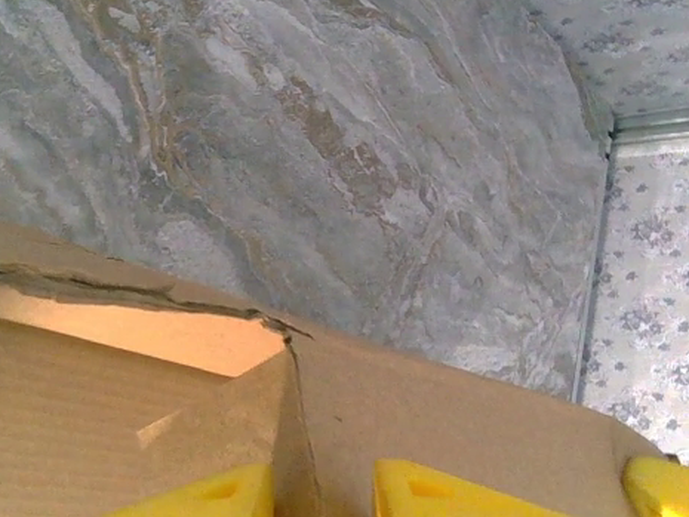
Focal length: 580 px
(1) Judge whether point x=405, y=141 lies more than 0.88 meters away from the camera.
Solution: No.
(2) distance from camera to point x=350, y=486 in meters?
Solution: ~0.099 meters.
(3) How far off is point x=661, y=125 from whoever took this picture in meters?
Solution: ~0.752 meters.
(4) Hey, which is nearer the camera, point x=488, y=122 or point x=25, y=123?
Solution: Point x=25, y=123.
(5) Is point x=449, y=144 out past 1.1 meters from the camera?
Solution: No.
(6) I want to know how far point x=544, y=477 is from the camera. Give it in meters.
Solution: ~0.165 meters.
